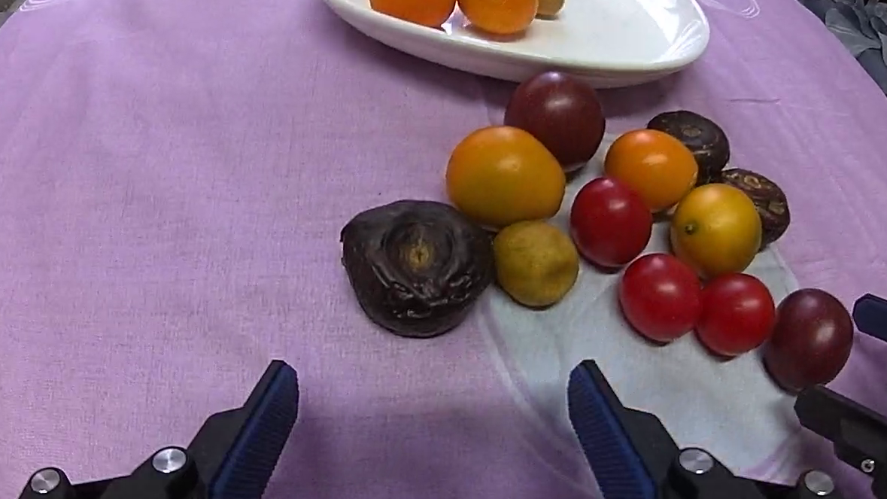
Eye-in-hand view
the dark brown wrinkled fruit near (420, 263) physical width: 4.3 centimetres.
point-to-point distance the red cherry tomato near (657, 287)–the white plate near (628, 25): 21.0 centimetres.
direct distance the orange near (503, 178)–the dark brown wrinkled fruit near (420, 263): 4.1 centimetres.
